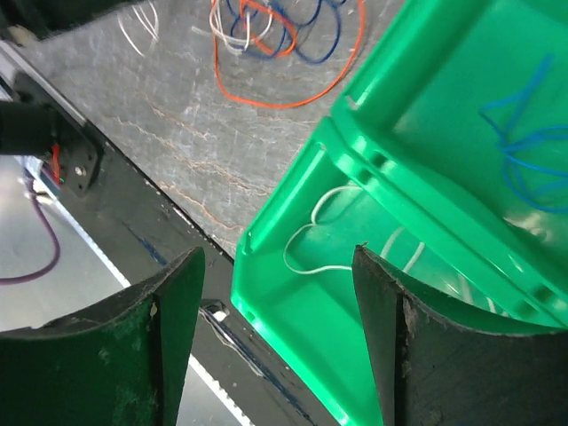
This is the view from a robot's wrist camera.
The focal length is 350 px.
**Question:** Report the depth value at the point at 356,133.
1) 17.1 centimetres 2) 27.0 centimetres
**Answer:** 1

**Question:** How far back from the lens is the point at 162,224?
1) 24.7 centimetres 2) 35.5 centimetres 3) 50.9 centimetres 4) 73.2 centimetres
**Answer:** 2

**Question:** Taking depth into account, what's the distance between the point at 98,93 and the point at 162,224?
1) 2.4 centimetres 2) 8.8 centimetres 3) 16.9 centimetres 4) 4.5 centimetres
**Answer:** 3

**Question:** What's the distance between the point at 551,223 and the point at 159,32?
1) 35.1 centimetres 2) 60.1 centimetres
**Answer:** 1

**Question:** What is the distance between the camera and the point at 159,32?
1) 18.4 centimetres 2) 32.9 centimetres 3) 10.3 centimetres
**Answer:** 2

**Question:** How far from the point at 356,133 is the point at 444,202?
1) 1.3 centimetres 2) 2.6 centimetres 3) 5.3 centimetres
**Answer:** 3

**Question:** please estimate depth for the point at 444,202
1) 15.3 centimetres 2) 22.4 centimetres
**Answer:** 1

